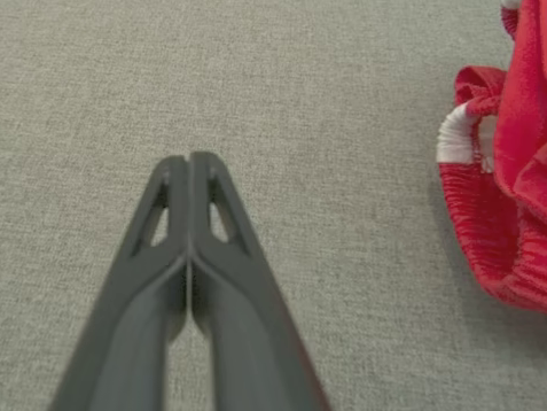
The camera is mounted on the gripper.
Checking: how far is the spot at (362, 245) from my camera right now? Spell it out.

twenty centimetres

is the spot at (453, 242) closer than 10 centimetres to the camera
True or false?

false

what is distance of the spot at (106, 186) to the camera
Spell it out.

twenty-one centimetres

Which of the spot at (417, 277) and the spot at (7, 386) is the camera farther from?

the spot at (417, 277)

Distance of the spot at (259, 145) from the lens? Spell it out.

twenty-three centimetres

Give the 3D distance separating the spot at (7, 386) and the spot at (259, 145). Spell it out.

twelve centimetres

